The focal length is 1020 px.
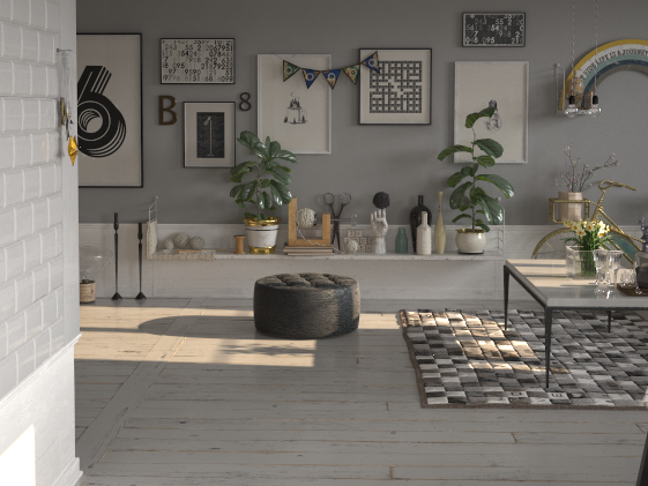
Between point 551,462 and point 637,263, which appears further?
point 637,263

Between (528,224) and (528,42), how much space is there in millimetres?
1447

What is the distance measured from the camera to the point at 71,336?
13.4ft

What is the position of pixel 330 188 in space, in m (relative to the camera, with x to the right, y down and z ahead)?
(0.06, -0.44, 8.17)

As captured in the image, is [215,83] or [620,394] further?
[215,83]

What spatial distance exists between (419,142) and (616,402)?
3297 millimetres

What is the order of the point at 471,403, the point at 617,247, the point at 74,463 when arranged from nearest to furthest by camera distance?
the point at 74,463, the point at 471,403, the point at 617,247

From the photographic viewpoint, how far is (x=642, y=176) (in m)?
8.11

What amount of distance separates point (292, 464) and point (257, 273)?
3.91 metres

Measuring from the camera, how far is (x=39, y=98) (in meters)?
3.61

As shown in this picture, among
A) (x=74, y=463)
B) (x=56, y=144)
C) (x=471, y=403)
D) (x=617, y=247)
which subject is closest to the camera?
(x=56, y=144)

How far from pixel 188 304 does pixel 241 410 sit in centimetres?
287

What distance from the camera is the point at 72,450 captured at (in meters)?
4.24

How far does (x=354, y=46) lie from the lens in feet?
26.3

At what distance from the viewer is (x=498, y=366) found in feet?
19.7

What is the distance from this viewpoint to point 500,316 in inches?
294

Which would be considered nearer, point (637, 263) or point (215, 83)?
point (637, 263)

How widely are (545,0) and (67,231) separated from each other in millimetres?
5151

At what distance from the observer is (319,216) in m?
8.20

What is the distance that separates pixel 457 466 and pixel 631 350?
2.47 m

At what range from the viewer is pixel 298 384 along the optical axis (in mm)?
5703

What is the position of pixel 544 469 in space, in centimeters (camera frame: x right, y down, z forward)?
(93, 95, 440)

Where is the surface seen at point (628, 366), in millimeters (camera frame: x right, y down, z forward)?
(1785, 719, 6073)
